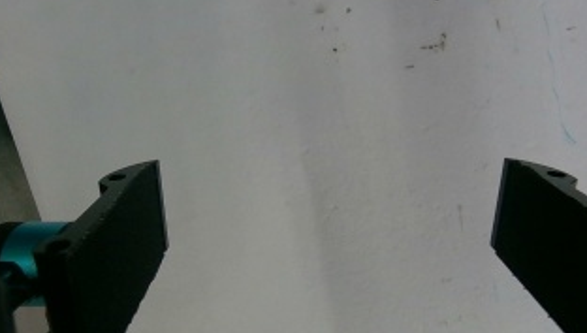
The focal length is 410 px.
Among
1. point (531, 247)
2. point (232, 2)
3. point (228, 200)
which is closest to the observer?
point (531, 247)

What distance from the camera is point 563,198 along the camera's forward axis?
0.081 m

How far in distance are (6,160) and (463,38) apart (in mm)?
362

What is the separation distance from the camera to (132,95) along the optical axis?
0.221 meters

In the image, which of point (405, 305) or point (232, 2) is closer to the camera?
point (232, 2)

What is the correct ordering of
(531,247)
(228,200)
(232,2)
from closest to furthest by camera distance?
(531,247), (232,2), (228,200)

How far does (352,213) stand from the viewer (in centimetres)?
23.5

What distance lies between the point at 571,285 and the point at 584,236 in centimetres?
1.1

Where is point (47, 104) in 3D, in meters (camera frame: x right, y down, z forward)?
(-0.136, -0.034, 0.222)

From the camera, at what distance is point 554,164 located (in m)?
0.231

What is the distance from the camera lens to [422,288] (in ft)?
0.802

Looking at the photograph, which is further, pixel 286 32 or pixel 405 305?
pixel 405 305

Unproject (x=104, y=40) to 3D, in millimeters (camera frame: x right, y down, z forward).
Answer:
(-102, -68, 215)

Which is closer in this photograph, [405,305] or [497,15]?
[497,15]

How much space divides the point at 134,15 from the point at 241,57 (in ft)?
0.200

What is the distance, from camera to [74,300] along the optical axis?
0.063m

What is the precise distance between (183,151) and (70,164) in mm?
65

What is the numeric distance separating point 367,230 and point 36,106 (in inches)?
7.81

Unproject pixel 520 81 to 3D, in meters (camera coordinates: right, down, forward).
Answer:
(0.123, -0.046, 0.222)

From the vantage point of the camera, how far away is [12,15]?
0.212 metres

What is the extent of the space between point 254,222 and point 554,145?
0.173 meters

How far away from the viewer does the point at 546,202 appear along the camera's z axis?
86mm

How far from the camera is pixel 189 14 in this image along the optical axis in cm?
21.3
